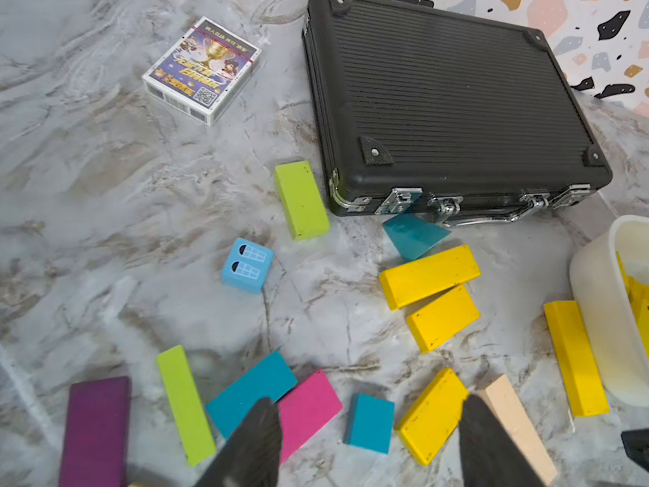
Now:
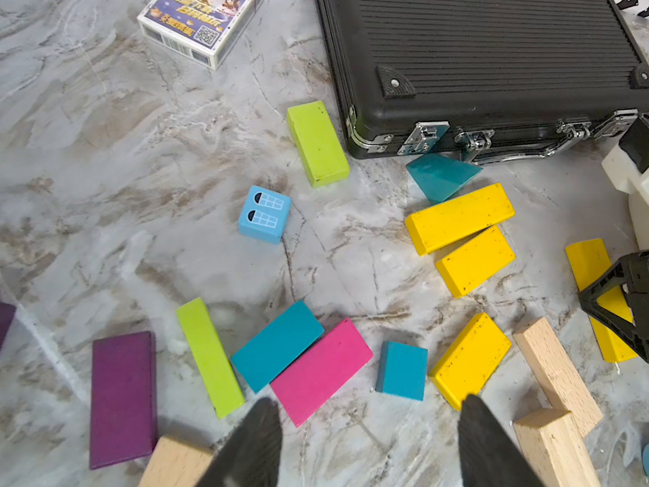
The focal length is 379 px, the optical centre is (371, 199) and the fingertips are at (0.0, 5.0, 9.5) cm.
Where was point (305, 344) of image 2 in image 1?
[278, 394]
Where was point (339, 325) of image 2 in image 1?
[312, 375]
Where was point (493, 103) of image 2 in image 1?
[462, 174]
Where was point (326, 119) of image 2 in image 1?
[310, 177]
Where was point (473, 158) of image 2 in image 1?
[444, 220]
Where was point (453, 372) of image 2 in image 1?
[417, 426]
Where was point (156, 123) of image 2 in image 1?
[150, 173]
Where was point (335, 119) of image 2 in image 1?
[319, 177]
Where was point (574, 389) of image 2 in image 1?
[532, 446]
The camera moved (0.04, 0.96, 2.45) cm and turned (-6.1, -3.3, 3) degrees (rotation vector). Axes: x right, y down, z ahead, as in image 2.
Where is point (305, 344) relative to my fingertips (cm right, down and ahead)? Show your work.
Same point in image 1: (278, 394)
Lens distortion: small
Without the rotation = (278, 394) rotated by (6.1, 3.3, -3) degrees = (313, 347)
Disparity in x = 313 - 305 = 8 px, too small to triangulate
Depth by eye ≈ 22.6 cm
Right of the camera ≈ -3.9 cm
Down from the camera ≈ 8.1 cm
Offset = (right, down, depth) - fingertips = (-3.9, 8.1, 22.6) - (0.0, 5.0, 9.5) = (-3.9, 3.1, 13.1) cm
Between the fingers? no
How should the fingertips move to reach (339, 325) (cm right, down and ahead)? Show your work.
Same point in image 1: (312, 375)
Lens distortion: small
Without the rotation = (312, 375) rotated by (6.1, 3.3, -3) degrees = (344, 329)
Disparity in x = 344 - 339 = 5 px, too small to triangulate
Depth by eye ≈ 24.4 cm
Right of the camera ≈ -2.0 cm
Down from the camera ≈ 7.5 cm
Offset = (right, down, depth) - fingertips = (-2.0, 7.5, 24.4) - (0.0, 5.0, 9.5) = (-2.0, 2.5, 14.9) cm
Between the fingers? no
